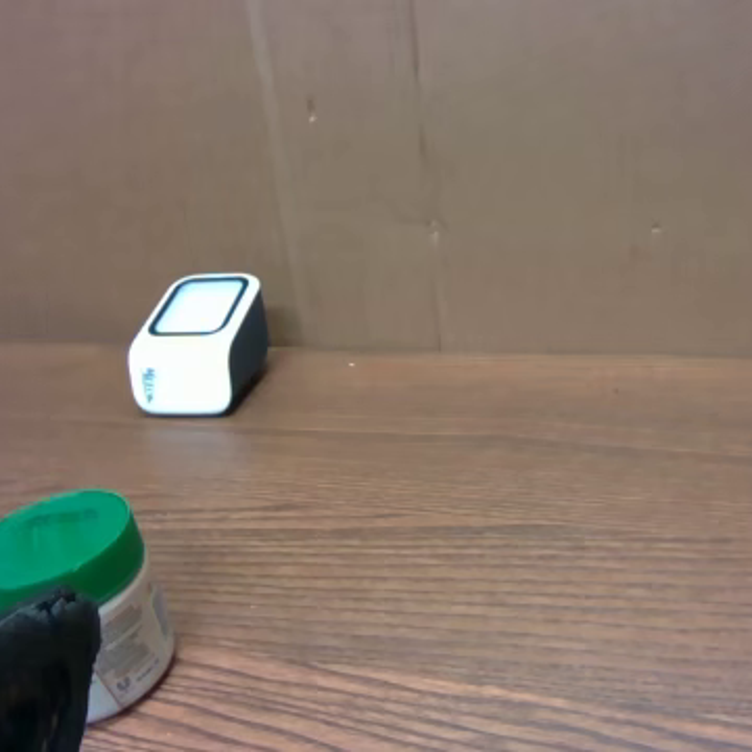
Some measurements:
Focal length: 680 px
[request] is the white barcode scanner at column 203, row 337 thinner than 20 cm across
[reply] yes
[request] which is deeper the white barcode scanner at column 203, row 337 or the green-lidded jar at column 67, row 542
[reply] the white barcode scanner
